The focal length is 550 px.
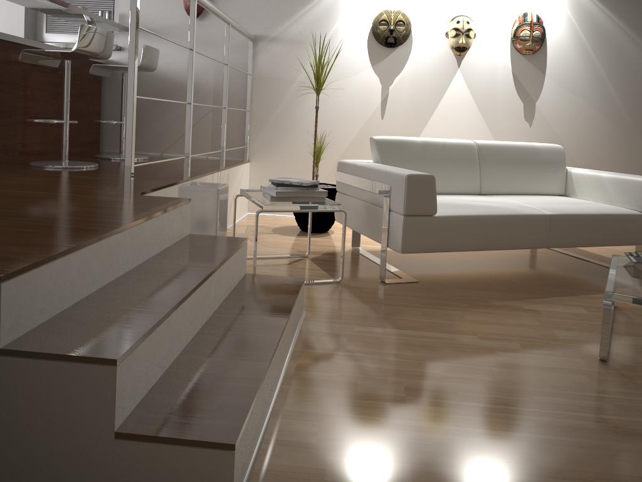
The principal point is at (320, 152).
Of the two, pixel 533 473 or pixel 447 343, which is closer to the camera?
pixel 533 473

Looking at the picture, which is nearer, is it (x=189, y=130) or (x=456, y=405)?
(x=456, y=405)

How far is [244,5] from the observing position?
456cm

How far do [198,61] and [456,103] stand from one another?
85.4 inches

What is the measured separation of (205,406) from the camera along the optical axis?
4.04ft

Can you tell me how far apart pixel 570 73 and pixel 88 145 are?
3.92m

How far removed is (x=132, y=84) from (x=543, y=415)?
1918 millimetres

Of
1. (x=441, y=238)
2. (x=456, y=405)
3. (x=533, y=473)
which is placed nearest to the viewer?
(x=533, y=473)

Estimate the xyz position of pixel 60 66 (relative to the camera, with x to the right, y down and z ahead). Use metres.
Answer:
(-1.90, -0.63, 4.00)

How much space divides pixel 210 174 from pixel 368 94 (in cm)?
163

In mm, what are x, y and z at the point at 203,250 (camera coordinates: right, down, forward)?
(-440, 363, 2053)

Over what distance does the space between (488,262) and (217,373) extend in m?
2.36

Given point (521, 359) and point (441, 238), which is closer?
point (521, 359)

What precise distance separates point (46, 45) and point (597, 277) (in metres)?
3.82

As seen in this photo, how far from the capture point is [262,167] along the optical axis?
462cm

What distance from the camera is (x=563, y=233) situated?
2975 mm

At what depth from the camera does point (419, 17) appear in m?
4.44

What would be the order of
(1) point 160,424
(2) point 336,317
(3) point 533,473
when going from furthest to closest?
(2) point 336,317 > (3) point 533,473 > (1) point 160,424

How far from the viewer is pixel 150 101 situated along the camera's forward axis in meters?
4.67

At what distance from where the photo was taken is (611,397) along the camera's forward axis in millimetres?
1696

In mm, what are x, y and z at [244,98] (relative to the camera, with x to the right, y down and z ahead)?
(-644, -454, 4601)

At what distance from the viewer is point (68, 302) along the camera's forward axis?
4.54ft

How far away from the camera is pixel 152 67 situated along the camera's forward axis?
165 inches
